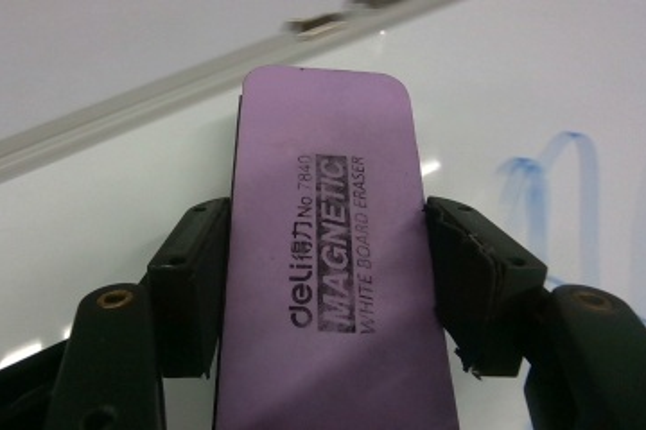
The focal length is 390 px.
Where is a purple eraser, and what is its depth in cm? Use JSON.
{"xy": [334, 362], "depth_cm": 7.6}
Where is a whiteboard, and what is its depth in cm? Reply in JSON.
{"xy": [535, 77], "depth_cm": 15.8}
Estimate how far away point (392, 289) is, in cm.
8.3
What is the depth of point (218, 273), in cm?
8.0
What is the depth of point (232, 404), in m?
0.072
